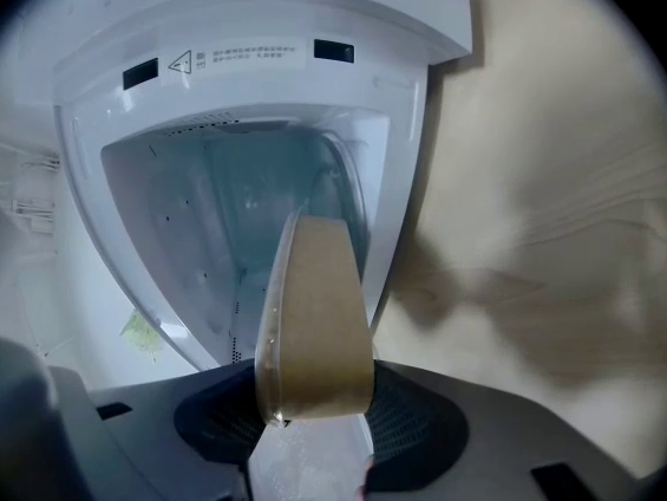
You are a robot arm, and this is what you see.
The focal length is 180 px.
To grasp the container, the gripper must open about 5.5 cm.
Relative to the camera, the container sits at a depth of 8.9 cm.
